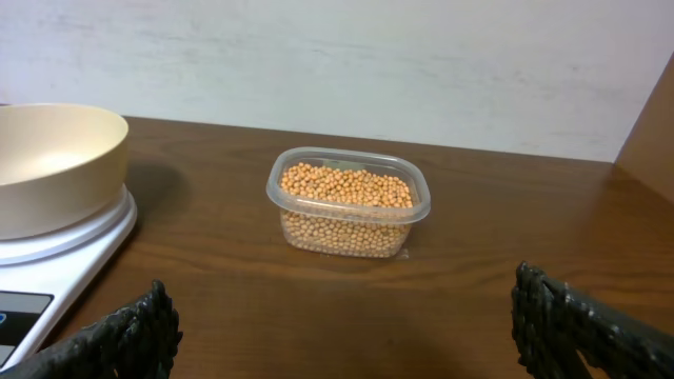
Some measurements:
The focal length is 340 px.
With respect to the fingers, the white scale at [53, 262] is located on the left.
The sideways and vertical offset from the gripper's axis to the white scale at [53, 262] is 23 centimeters to the left and 10 centimeters down.
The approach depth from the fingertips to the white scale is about 15 centimeters.
